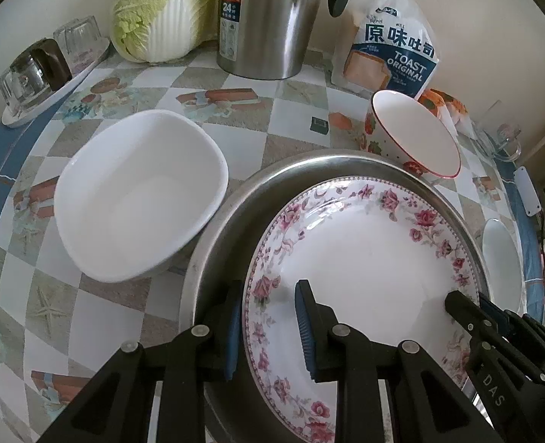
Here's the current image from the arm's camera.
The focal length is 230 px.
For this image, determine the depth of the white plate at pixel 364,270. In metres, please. ~0.148 m
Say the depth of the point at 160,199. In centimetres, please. ~17.7 cm
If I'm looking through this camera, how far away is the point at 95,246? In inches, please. ~4.7 in
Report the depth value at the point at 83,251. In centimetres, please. ~9.8 cm
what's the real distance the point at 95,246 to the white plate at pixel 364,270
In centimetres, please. ~18.0 cm
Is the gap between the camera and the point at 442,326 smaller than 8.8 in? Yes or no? Yes
